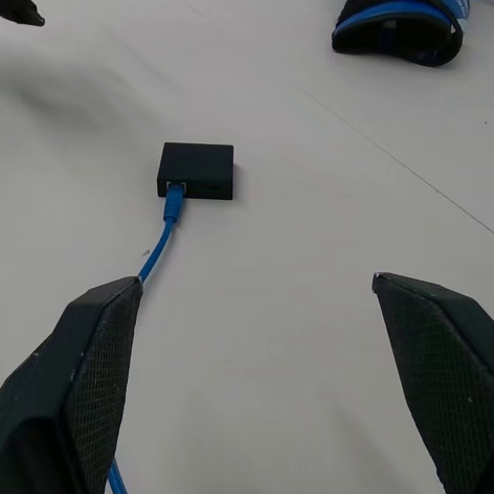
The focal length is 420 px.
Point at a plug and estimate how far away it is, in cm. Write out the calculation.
Position in the image: (200, 167)
Opposite edges: (160, 169), (233, 172)
Span in the image = √((233 − 160)² + (172 − 169)²) = 73 px
Actual span ≈ 5.1 cm
Distance = focal length × actual span / span in the image = 420 × 5.1 / 73 = 29.3 cm
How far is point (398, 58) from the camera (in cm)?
46.3
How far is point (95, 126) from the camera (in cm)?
34.1
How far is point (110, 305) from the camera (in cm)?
8.0
